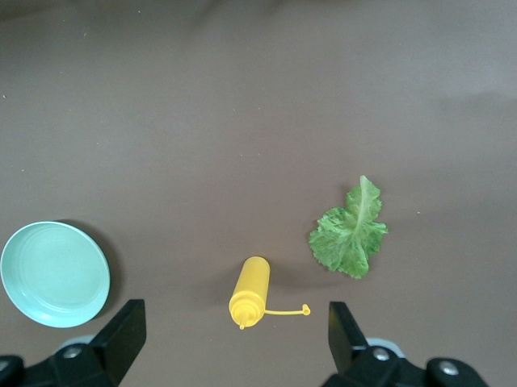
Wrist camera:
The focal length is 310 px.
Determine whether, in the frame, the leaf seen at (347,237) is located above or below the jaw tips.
above
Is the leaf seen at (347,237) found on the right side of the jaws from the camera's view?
yes
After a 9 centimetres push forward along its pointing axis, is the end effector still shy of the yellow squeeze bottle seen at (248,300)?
yes
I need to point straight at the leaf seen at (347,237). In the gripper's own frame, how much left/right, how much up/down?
right: 15.5 centimetres, then down: 4.9 centimetres
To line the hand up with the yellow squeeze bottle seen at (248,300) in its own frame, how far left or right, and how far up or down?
left: 0.3 centimetres, then down: 10.2 centimetres
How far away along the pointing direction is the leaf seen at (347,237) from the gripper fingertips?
roughly 33.8 centimetres
